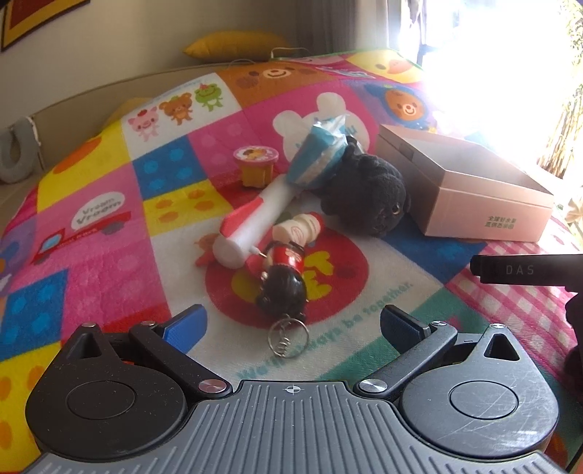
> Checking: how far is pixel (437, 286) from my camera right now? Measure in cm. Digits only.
19.9
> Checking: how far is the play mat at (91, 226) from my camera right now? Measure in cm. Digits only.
27.3
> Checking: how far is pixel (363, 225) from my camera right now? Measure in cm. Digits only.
23.1
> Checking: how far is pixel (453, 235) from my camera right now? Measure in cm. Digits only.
24.8
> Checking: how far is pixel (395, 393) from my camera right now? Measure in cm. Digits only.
6.1
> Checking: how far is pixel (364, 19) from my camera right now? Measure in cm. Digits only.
55.7
